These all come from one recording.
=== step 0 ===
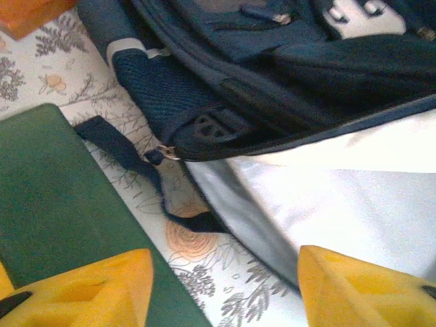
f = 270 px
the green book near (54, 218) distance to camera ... 15.7 centimetres
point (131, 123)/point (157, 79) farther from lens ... Point (131, 123)
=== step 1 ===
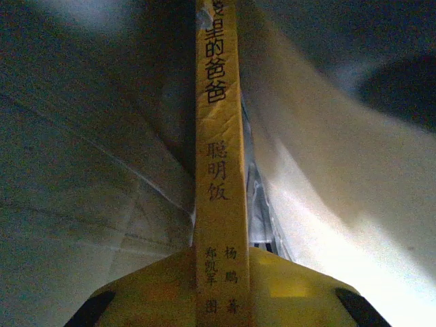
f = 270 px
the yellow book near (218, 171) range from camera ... 7.0 centimetres
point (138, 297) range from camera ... 6.3 centimetres
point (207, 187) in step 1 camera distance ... 6.8 centimetres
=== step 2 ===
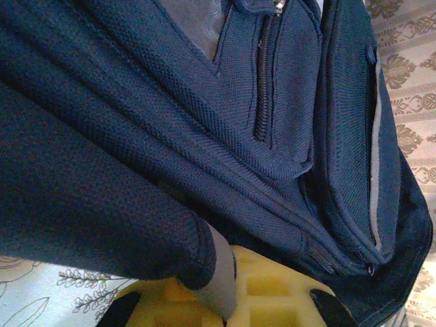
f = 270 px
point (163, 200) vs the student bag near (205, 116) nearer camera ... Point (163, 200)
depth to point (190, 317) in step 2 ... 6.0 centimetres
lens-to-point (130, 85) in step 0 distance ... 17.4 centimetres
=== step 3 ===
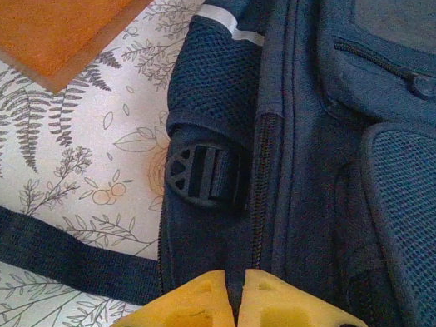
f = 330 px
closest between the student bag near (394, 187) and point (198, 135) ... The student bag near (394, 187)
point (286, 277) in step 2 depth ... 7.0 centimetres
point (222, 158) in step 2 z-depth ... 10.3 centimetres
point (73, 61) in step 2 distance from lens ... 7.1 centimetres
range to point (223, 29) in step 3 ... 18.8 centimetres
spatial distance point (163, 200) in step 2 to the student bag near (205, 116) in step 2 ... 4.4 centimetres
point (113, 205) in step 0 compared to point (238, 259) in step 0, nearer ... Point (113, 205) in step 0
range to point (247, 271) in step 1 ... 6.2 centimetres
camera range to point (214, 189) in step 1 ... 6.8 centimetres
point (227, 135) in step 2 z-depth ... 10.3 centimetres
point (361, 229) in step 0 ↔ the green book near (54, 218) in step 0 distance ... 20.9 centimetres
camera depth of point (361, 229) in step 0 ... 19.7 centimetres
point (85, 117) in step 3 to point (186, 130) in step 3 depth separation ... 4.2 centimetres
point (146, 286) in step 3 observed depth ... 17.4 centimetres
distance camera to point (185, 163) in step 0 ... 15.8 centimetres
